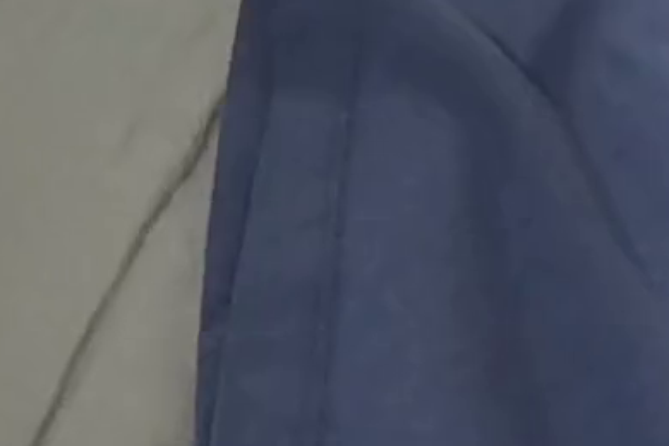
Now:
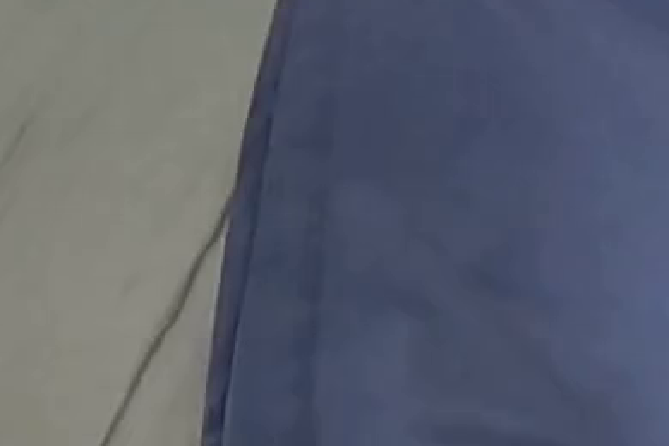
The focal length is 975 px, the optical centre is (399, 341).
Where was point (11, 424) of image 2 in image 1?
out of view
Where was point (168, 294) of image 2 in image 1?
[178, 142]
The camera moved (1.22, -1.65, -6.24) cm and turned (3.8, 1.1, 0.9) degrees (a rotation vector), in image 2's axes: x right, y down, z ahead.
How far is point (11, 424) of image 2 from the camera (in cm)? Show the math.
Match in image 1: out of view, so can't triangulate
Estimated depth ≈ 25.2 cm
